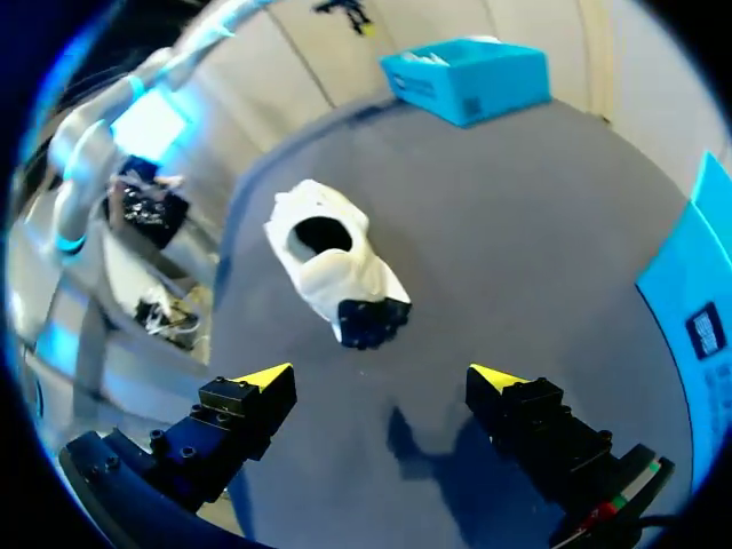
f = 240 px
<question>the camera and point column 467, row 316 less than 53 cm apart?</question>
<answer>Yes.</answer>
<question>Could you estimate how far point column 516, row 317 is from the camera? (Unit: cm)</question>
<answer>About 21.6 cm.</answer>
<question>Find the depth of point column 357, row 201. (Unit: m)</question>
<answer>About 0.388 m.</answer>
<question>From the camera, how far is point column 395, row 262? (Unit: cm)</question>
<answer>About 30.2 cm.</answer>
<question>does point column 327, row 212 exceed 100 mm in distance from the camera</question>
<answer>Yes.</answer>
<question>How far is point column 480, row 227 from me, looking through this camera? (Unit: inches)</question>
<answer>About 11.0 in.</answer>
